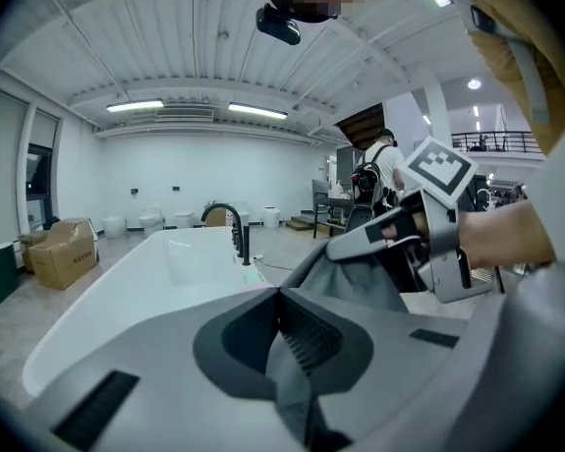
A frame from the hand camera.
Please report the distance between the lens and point [226, 99]. [metres] Answer: About 2.21 m.
If you measured straight from point [301, 172] to point [271, 94] with a ruler, what would you get (metres)? Answer: About 2.57 m.
which of point [283, 222] and point [317, 241] does the camera see from farther away Answer: Point [283, 222].
Give me the range from the camera to point [271, 94]. [metres] Answer: About 2.11 m.
Is it the case that point [266, 195] is closer to the camera than point [222, 129]? Answer yes or no. Answer: No.
